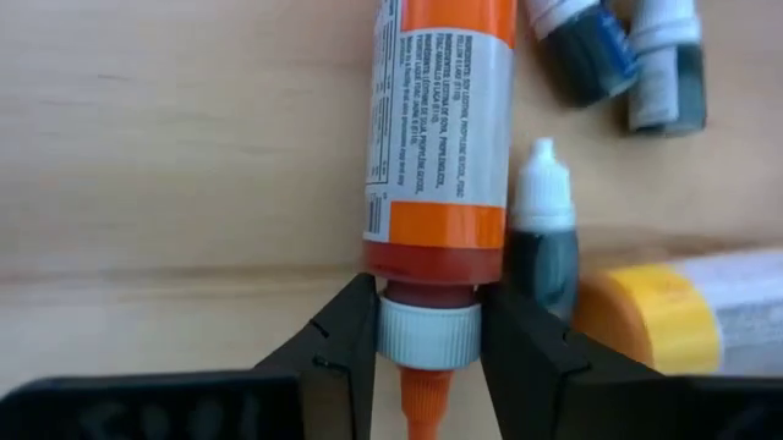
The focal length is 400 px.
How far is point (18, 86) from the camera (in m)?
0.103
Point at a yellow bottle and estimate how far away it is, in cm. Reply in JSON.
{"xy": [685, 311], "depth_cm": 9.1}
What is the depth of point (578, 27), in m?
0.101
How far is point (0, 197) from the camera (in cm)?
10.4
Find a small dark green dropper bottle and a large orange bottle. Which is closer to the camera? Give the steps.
Small dark green dropper bottle: pixel (542, 238), depth ≈ 10.1 cm
Large orange bottle: pixel (437, 135), depth ≈ 7.7 cm
Compare the depths: 7.7 < 10.1
Answer: large orange bottle
